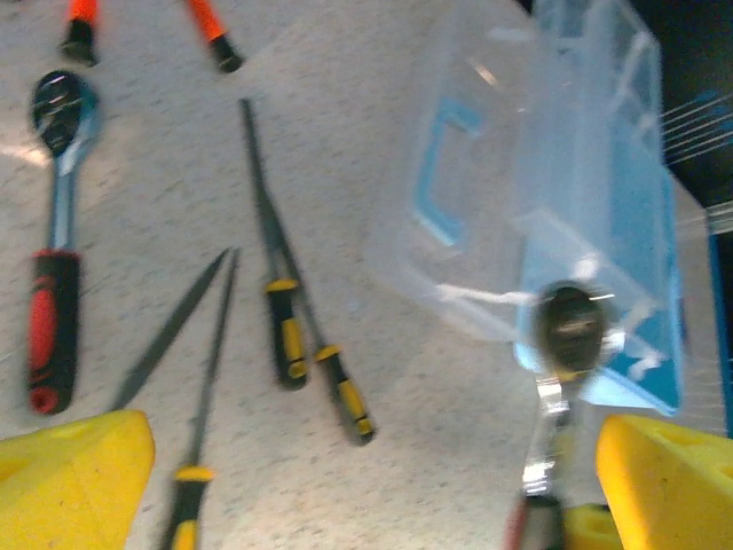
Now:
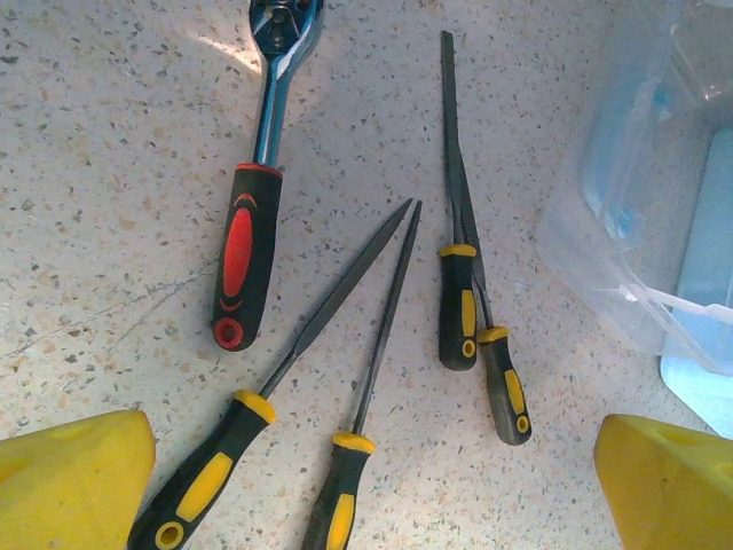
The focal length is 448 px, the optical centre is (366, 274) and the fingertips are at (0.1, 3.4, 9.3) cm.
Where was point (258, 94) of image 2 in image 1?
[50, 187]
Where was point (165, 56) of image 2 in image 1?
out of view
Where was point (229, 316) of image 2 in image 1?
[42, 385]
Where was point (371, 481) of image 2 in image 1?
[221, 505]
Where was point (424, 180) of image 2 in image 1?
[239, 229]
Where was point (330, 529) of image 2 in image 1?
out of view
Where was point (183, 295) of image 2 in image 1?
[1, 373]
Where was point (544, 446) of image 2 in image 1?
[403, 441]
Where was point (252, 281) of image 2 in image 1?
[60, 351]
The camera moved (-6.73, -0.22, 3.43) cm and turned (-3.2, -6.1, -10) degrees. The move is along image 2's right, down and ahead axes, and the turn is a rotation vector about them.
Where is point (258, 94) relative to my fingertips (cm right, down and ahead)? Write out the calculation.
Match in image 1: (50, 187)
Lens distortion: small
Without the rotation = (50, 187) rotated by (3.2, 6.1, 10) degrees = (133, 120)
Shift in x = 133 - 258 = -125 px
Pixels from centre = 133 - 366 = -233 px
Depth = (focal length × move right - pixels from centre × move ahead) / shift = (448 × (-6.73) - (-233) × 3.43) / (-125) = (-3015.04 - (-799.19)) / (-125) = -2215.85 / (-125) = 17.7 cm
Right of the camera = (x - centre x) × depth / focal length = (258 - 366) × 17.7 / 448 = -4.3 cm
Down from the camera = (y - centre y) × depth / focal length = (94 - 274) × 17.7 / 448 = -7.1 cm
From the fingertips = (right, down, depth) - fingertips = (-4.3, -7.1, 17.7) - (0.1, 3.4, 9.3) = (-4.4, -10.5, 8.4) cm
Is that point where the fingertips would close? no
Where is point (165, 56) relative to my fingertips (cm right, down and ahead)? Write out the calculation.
Match in image 1: out of view, so can't triangulate
Depth by eye ≈ 16.1 cm
Right of the camera = (x - centre x) × depth / focal length = (165 - 366) × 16.1 / 448 = -7.2 cm
Down from the camera = (y - centre y) × depth / focal length = (56 - 274) × 16.1 / 448 = -7.8 cm
From the fingertips = (right, down, depth) - fingertips = (-7.2, -7.8, 16.1) - (0.1, 3.4, 9.3) = (-7.3, -11.2, 6.8) cm
Is that point where the fingertips would close? no
